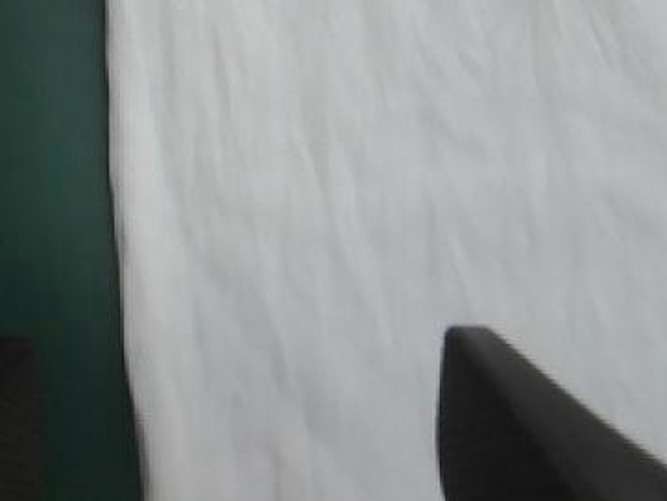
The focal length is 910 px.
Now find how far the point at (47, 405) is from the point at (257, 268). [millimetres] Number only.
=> 53
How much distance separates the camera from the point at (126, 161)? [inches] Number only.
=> 7.8
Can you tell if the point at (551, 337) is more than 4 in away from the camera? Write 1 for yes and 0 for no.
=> 1
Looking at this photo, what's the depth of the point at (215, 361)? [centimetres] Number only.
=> 20.3
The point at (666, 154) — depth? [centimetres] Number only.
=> 23.6
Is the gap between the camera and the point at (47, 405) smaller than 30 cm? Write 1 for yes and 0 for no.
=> 1
